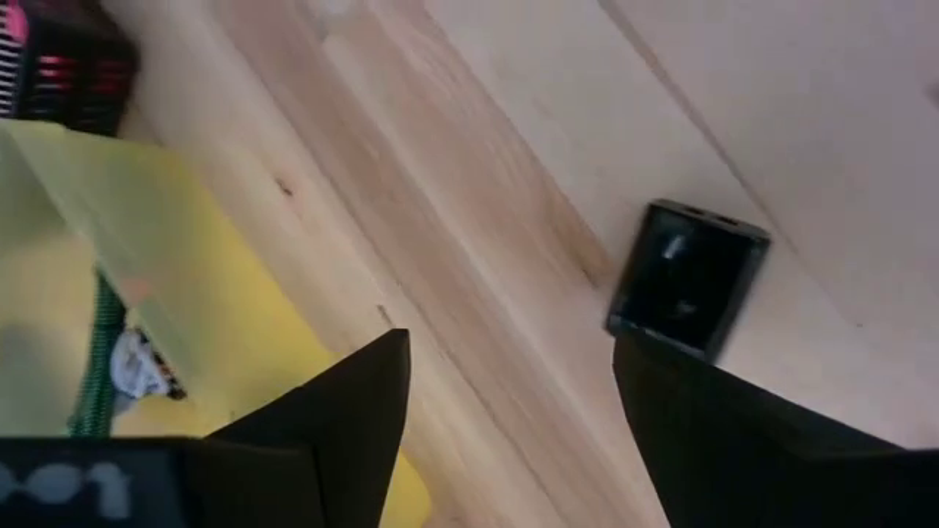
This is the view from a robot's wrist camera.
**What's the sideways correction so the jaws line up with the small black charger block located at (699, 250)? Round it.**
5 cm right

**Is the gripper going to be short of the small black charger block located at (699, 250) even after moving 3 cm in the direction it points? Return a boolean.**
False

